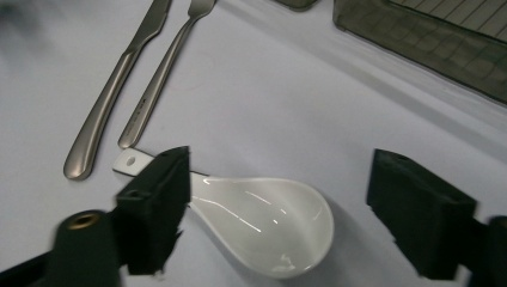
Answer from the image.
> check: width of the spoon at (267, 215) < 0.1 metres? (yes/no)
yes
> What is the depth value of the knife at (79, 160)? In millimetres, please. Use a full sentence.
The distance between the lens and the knife at (79, 160) is 164 millimetres.
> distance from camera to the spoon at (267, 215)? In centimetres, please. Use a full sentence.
The spoon at (267, 215) lies at roughly 11.5 centimetres from the camera.
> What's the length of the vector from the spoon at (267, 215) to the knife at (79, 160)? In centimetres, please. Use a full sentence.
In the real scene, the spoon at (267, 215) and the knife at (79, 160) are separated by 12.8 centimetres, point to point.
